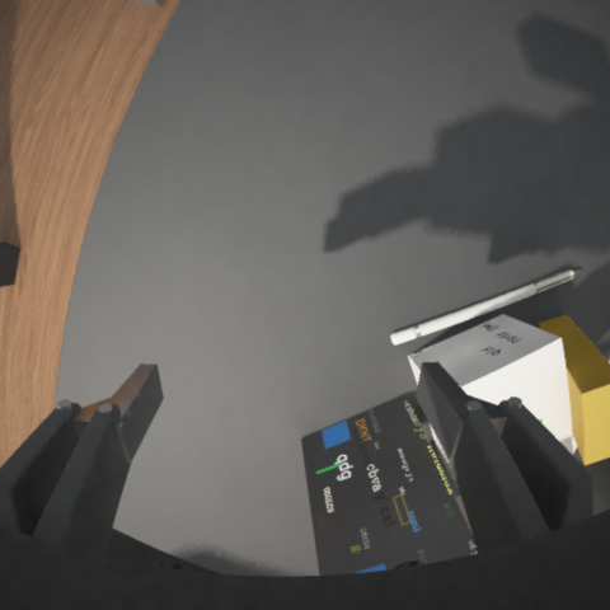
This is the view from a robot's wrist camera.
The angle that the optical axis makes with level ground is 81 degrees.
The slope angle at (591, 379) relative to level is 90 degrees.
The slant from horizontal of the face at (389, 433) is 71 degrees.
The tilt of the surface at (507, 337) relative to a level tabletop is 90 degrees.
